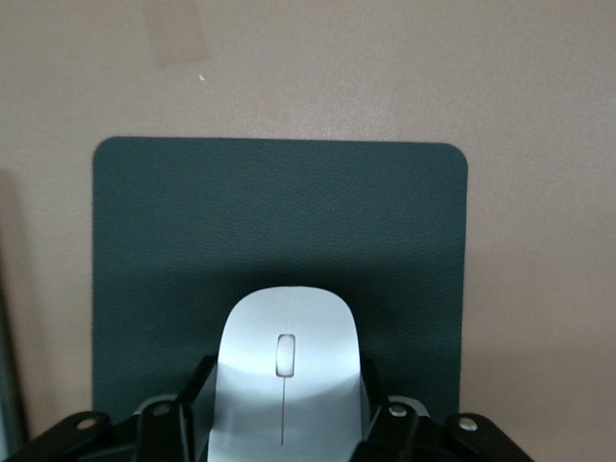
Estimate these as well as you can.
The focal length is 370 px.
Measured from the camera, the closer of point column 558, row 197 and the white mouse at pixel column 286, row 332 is the white mouse at pixel column 286, row 332.
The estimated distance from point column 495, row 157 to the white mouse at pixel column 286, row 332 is 11.7 centimetres.
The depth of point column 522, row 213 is 16.4 centimetres.
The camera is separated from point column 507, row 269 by 16.4 centimetres.
